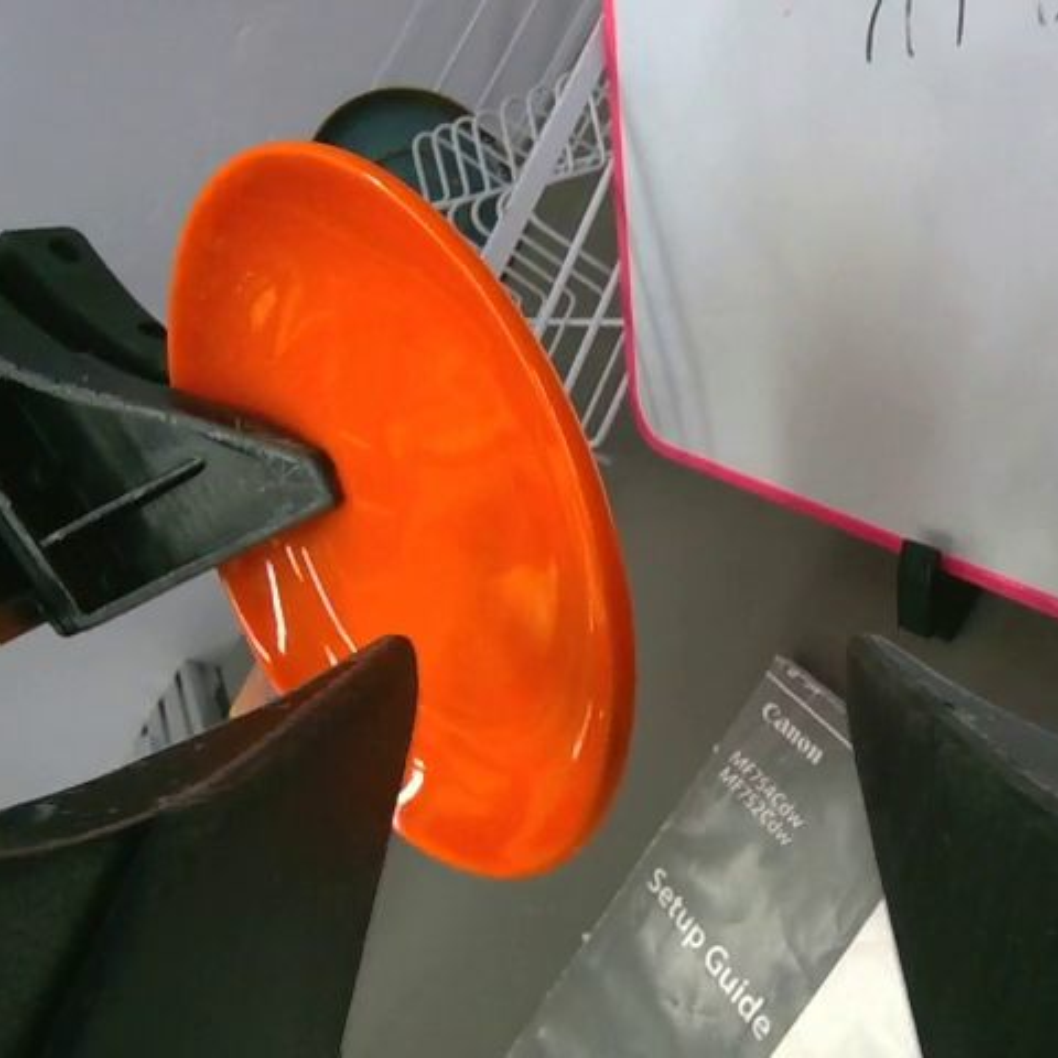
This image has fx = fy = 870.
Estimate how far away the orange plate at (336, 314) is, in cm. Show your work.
True size ~ 13.9 cm
Edge pixels: (315, 147), (499, 874)
Size in the image = sqrt((499 - 315)**2 + (874 - 147)**2) = 750 px
Depth = focal length * true size / size in the image = 870 * 13.9 / 750 = 16.1 cm
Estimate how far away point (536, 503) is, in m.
0.157
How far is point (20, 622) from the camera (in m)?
0.211
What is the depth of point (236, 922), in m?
0.082
